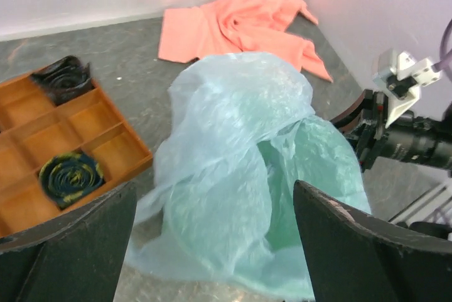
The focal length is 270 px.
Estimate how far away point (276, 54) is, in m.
0.71
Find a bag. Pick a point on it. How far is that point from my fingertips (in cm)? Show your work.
Where the fingertips would meet: pixel (213, 185), depth ≈ 14.9 cm
Bag: pixel (250, 141), depth ≈ 27.7 cm
Forward = object depth − fingertip depth = 27.7 − 14.9 = 12.8 cm
Right of the fingertips ≈ 3.6 cm
Down from the fingertips ≈ -2.9 cm
Distance = √(forward² + right² + down²) = √(12.8² + 3.6² + (-2.9)²) = 13.6 cm
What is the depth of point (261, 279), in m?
0.26
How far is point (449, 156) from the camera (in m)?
0.32
